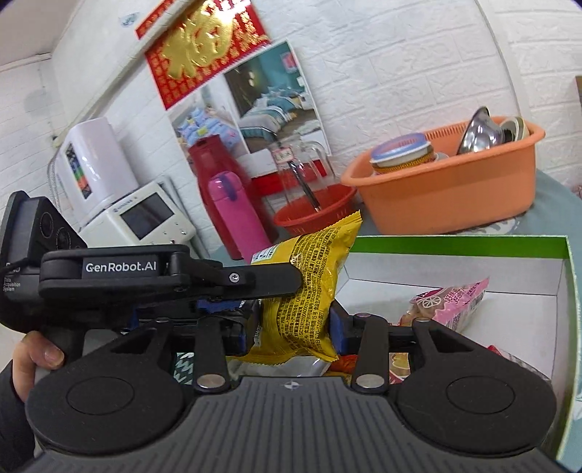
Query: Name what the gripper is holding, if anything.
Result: A shiny yellow packet.
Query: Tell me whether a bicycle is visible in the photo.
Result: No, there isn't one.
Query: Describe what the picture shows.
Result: A black gripper holds a shiny yellow packet over a white bin with a green rim, with an orange tub, pink and red bottles and a white brick wall behind.
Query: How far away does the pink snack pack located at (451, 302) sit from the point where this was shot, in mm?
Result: roughly 178mm
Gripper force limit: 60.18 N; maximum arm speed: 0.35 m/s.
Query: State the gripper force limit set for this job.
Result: The gripper force limit is 60.18 N.
